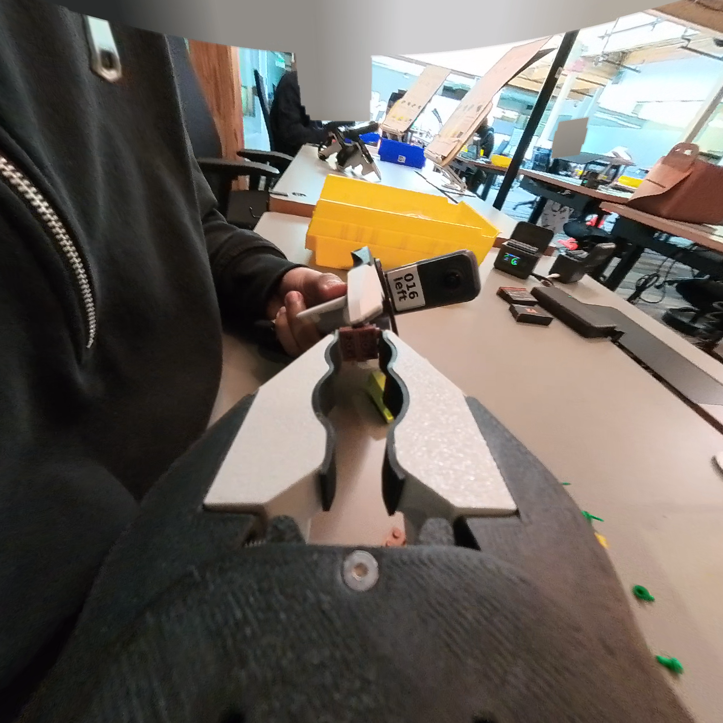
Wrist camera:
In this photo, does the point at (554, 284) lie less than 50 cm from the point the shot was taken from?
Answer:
No
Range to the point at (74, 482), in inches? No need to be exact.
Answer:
5 in
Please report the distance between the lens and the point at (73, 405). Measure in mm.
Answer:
146 mm
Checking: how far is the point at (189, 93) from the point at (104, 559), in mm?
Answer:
1377 mm
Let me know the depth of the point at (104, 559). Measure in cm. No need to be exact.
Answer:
12 cm
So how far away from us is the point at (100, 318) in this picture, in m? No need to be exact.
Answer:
0.16 m
